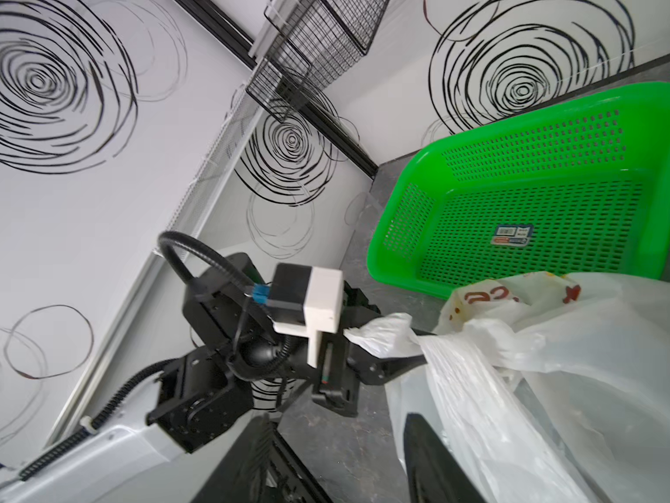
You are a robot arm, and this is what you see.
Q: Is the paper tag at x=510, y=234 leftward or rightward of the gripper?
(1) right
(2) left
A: 1
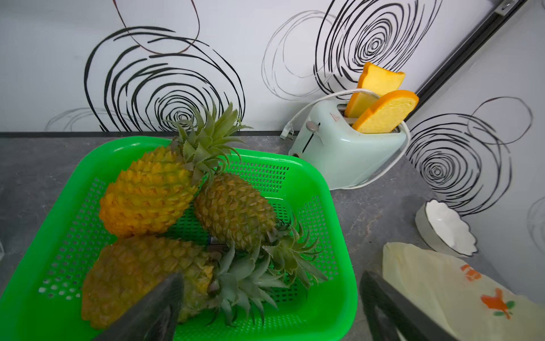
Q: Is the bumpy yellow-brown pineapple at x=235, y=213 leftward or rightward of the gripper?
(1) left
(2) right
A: 1
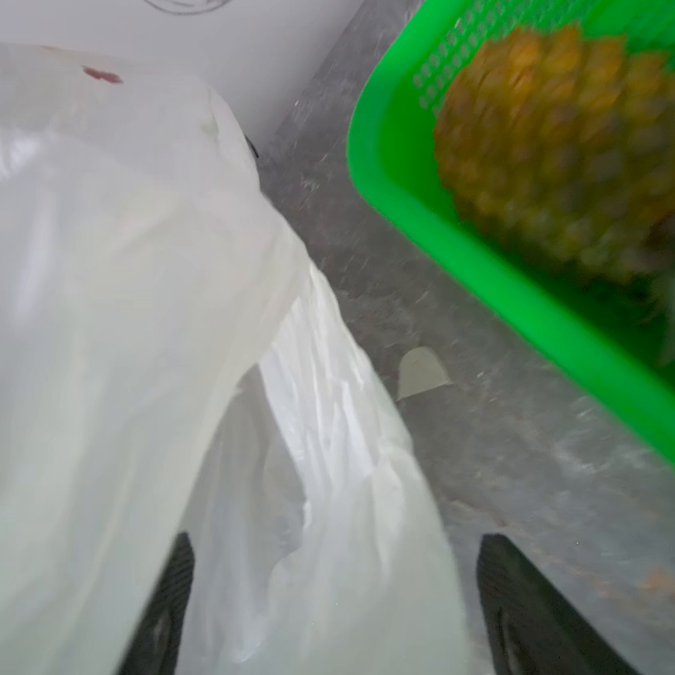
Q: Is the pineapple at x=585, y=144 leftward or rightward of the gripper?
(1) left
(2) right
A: 2
